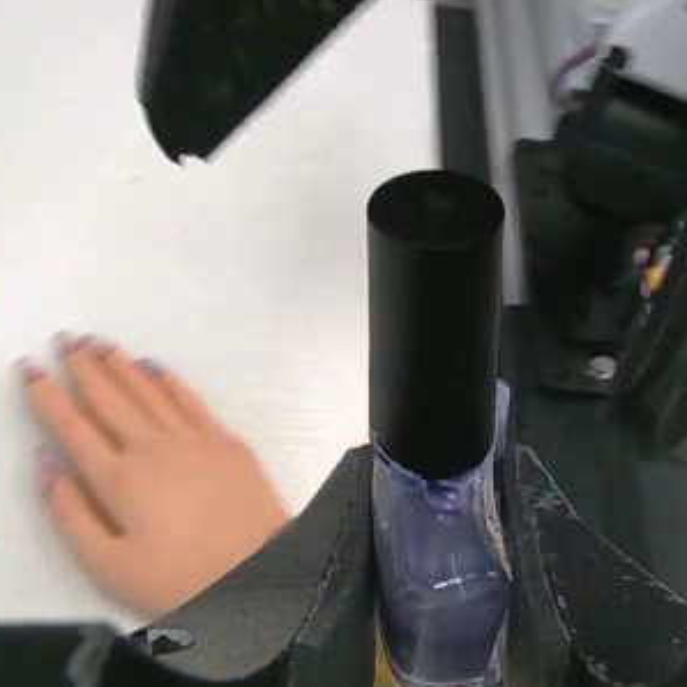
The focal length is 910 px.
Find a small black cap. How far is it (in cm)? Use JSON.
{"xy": [434, 217], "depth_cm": 9.3}
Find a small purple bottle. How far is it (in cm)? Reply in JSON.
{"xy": [439, 409], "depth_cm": 10.7}
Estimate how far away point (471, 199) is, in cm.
9.4
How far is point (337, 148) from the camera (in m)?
0.573
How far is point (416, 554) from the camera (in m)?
0.112
